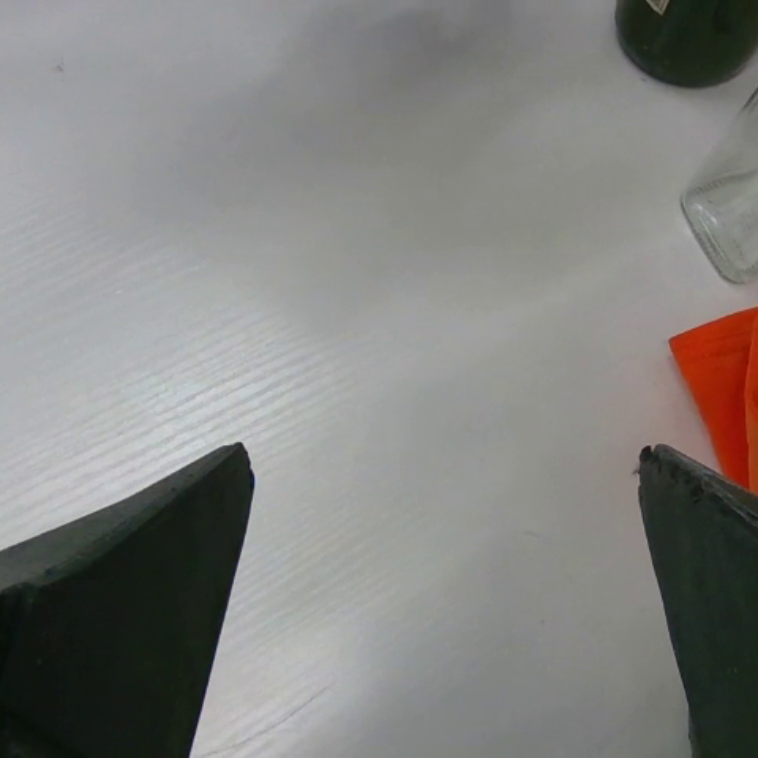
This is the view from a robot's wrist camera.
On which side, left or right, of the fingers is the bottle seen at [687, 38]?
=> right
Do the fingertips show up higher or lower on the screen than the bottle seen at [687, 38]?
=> lower
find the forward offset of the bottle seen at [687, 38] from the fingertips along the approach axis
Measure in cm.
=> 22.9 centimetres
